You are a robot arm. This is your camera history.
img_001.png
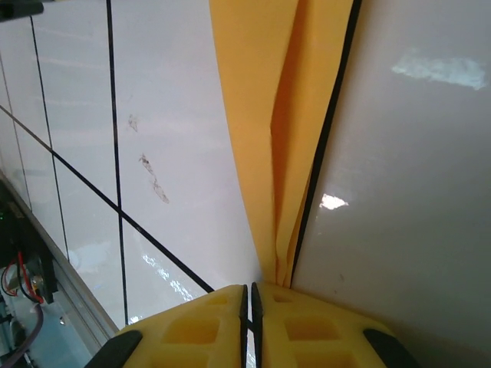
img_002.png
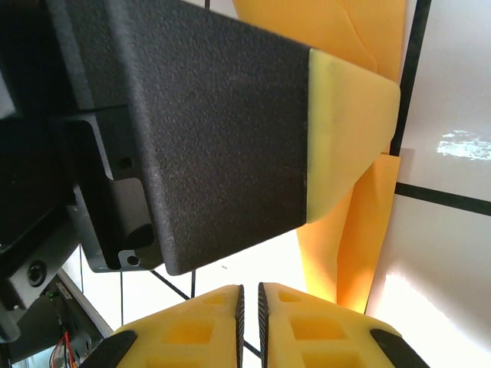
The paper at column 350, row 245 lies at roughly 4.4 inches from the camera.
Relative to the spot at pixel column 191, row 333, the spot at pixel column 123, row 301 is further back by 7.8 inches.
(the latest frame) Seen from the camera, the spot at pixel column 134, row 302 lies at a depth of 9.9 inches.
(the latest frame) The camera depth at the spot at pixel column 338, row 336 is 2.6 inches.
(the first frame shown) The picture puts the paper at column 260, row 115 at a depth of 2.8 inches.
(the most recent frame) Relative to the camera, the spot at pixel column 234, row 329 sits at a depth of 2.5 inches.
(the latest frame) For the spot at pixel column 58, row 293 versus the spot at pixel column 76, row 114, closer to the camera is the spot at pixel column 76, row 114.
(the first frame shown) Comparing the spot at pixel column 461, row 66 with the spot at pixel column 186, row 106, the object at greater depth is the spot at pixel column 186, row 106.
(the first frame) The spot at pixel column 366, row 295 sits 2.8 inches from the camera.
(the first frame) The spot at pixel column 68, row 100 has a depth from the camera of 6.6 inches.
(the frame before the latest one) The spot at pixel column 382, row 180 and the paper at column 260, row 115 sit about 1.2 inches from each other.
